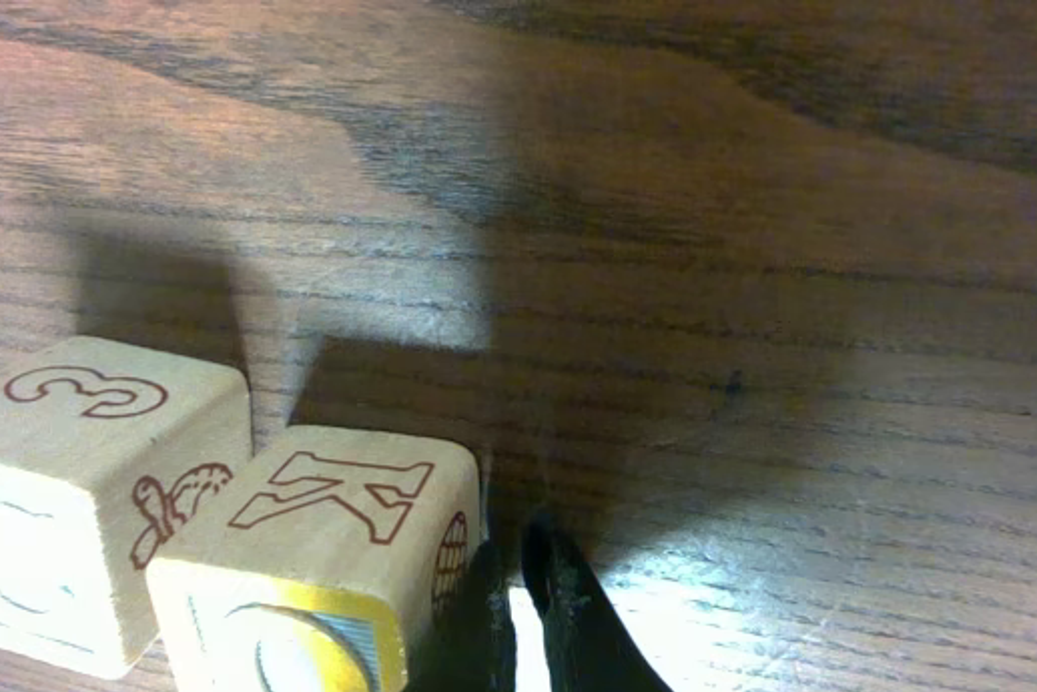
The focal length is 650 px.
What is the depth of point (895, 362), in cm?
7.4
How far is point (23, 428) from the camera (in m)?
0.076
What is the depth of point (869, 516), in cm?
8.3
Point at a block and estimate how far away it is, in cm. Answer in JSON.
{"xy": [47, 472], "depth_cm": 6.9}
